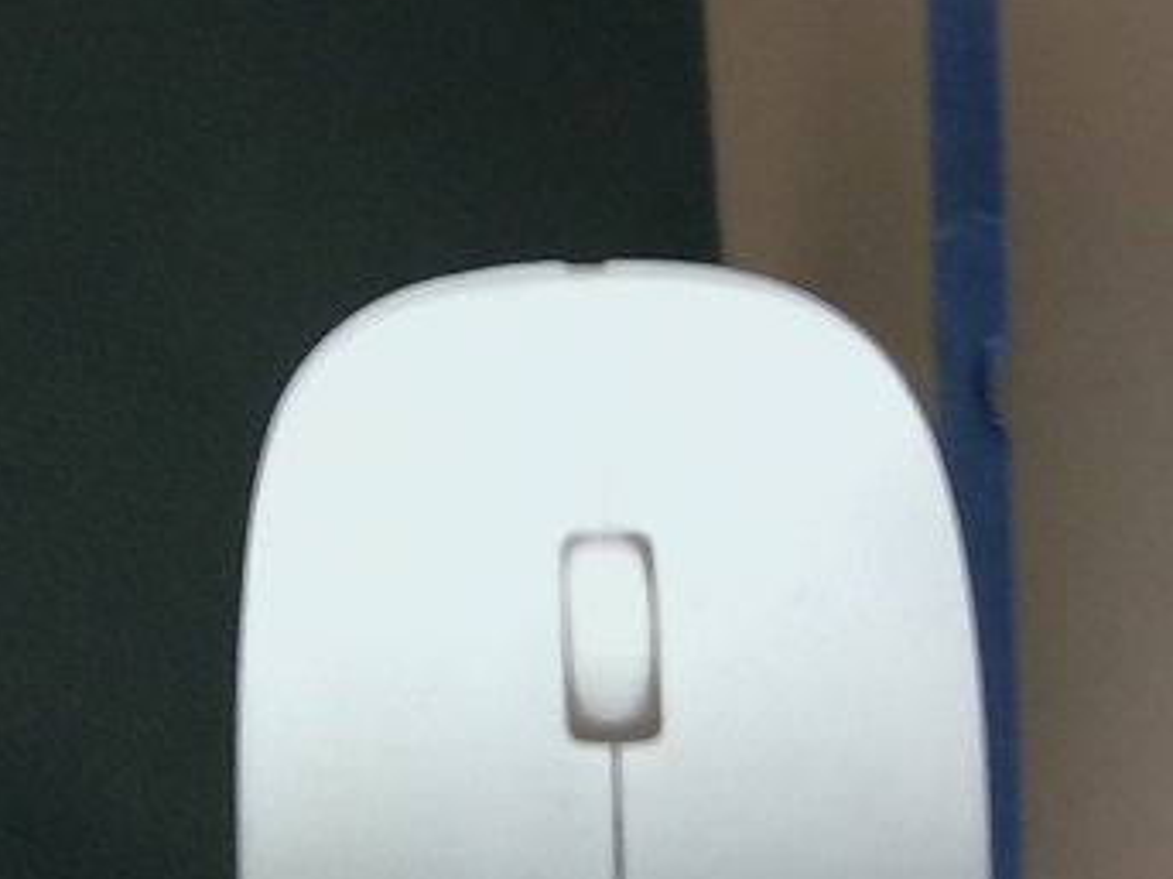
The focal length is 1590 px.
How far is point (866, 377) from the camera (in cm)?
12.1
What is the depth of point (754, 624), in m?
0.12
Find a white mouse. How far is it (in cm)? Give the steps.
Pixel: (613, 836)
Endpoints: (241, 747), (979, 747)
Apparent size = 979 - 241 = 738 px
Actual size ≈ 5.6 cm
Depth = focal length · actual size / apparent size = 1590 · 5.6 / 738 = 12.1 cm
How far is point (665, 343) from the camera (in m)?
0.12
